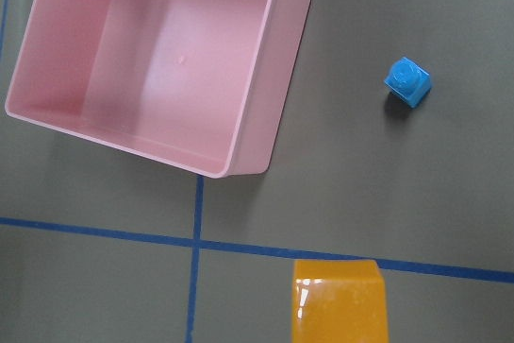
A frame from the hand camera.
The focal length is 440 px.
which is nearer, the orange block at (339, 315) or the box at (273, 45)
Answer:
the orange block
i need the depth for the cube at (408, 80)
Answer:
roughly 39.9cm
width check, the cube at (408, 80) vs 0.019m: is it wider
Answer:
yes
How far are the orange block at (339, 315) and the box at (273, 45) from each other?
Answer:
roughly 33.4cm
